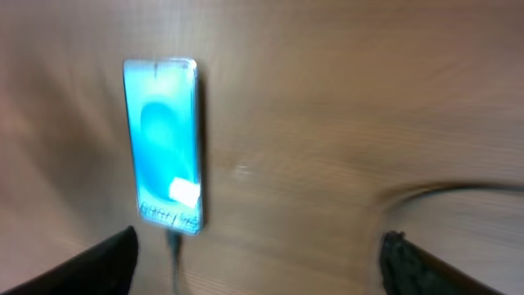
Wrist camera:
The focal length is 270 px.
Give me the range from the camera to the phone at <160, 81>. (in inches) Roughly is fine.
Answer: 8
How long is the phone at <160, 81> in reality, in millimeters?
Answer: 152
